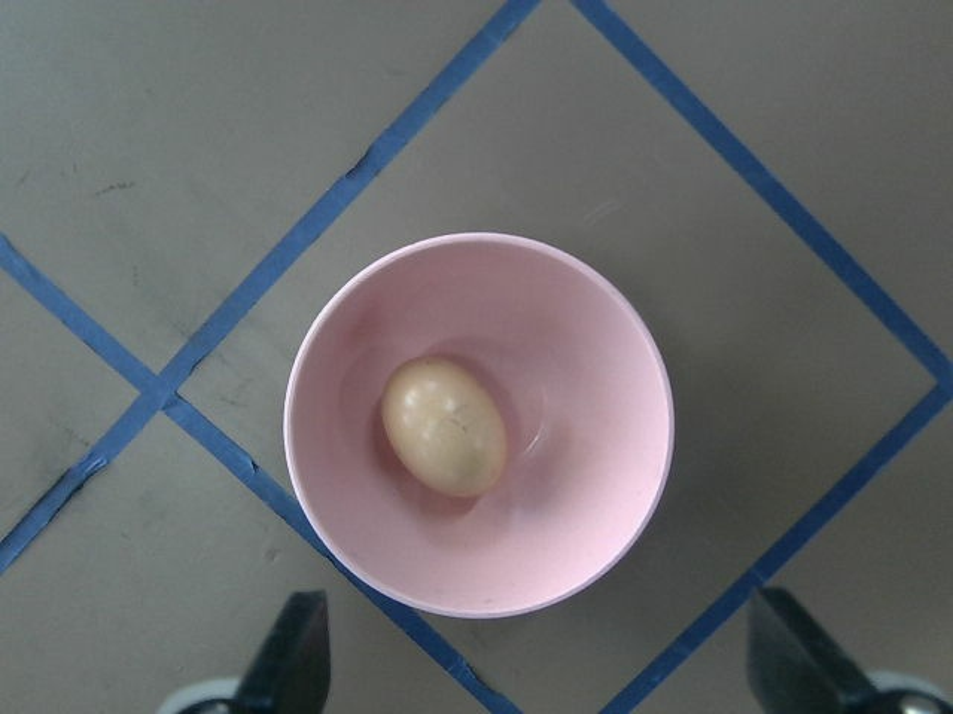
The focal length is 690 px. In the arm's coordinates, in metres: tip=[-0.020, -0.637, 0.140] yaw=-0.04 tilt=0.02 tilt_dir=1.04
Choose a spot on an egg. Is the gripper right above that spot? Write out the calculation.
Egg: at (444, 429)
Where the gripper would land: (507, 471)
Error right in the image ~ -0.026 m
Error up in the image ~ 0.022 m
Image right, in the arm's axes = (cos(yaw), sin(yaw)) = (cos(-0.04), sin(-0.04)) = (0.999, -0.040)
Image up, in the arm's axes = (-sin(yaw), cos(yaw)) = (0.040, 0.999)
Move = error right * image right + error up * image up = -0.026 * (0.999, -0.040) + 0.022 * (0.040, 0.999) = (-0.025, 0.023) m
New position = tip + move = (-0.020, -0.637) + (-0.025, 0.023) = (-0.045, -0.614) m
Length of the move = sqrt((-0.025)**2 + 0.023**2) = 0.034 m
Lined up (within 0.02 m)? 0.034 >= 0.02, so no
